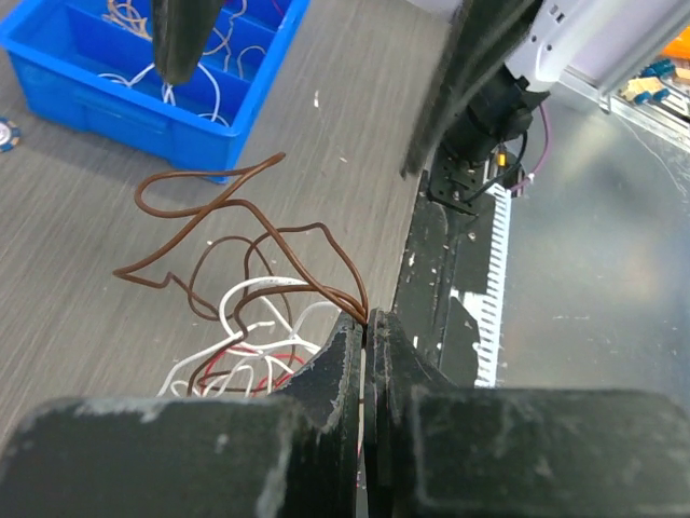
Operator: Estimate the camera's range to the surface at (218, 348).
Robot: About 40.7 centimetres
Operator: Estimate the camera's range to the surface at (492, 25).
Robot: About 12.9 centimetres
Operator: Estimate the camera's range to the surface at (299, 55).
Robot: About 59.9 centimetres
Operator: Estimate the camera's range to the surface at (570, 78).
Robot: About 78.0 centimetres
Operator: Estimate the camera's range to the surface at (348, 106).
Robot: About 58.9 centimetres
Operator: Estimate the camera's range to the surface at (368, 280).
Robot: About 49.1 centimetres
